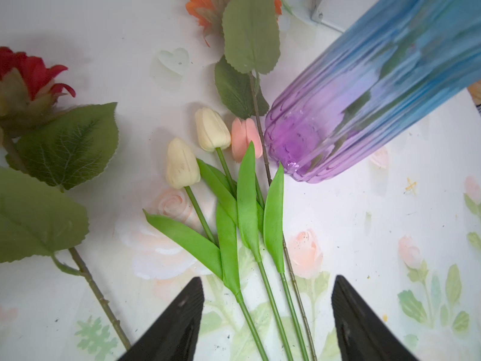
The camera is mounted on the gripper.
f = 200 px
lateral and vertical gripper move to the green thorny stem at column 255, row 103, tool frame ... Left: 1.7 cm / up: 5.2 cm
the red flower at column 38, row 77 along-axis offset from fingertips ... 10.2 cm
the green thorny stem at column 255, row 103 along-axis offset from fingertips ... 17.8 cm
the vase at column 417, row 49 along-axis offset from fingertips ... 5.2 cm
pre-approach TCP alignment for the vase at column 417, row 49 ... Right: 7.2 cm / up: 9.5 cm
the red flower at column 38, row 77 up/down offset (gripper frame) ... Up: 8.1 cm
